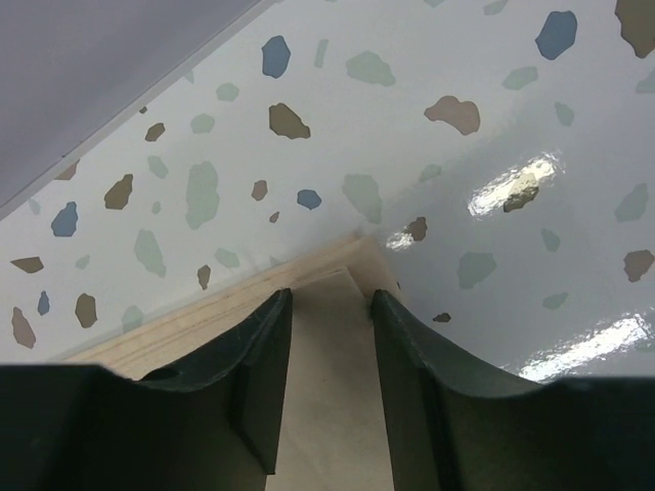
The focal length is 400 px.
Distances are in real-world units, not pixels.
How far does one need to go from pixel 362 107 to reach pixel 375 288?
6.9cm

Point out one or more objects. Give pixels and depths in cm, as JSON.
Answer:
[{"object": "cloth", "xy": [328, 389], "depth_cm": 15.9}]

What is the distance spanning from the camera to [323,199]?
0.516ft

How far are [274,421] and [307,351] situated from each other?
0.168 feet

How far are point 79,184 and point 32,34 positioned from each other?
0.064 m

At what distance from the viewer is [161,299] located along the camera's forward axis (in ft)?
0.574

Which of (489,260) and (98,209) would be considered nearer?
(489,260)

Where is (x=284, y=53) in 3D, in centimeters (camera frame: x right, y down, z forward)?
(-2.0, -7.8, 15.7)

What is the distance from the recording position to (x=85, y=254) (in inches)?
7.19

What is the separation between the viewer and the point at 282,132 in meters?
0.159

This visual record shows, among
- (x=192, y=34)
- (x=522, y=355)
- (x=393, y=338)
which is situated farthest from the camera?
(x=192, y=34)

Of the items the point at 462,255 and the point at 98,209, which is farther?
the point at 98,209

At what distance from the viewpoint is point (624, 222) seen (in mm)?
135

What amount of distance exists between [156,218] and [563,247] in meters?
0.161

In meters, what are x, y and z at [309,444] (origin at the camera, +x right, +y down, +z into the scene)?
(-0.011, 0.078, 0.163)

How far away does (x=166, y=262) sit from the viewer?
0.174 m

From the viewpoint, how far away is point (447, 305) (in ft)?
0.490

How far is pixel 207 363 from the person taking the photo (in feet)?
0.263
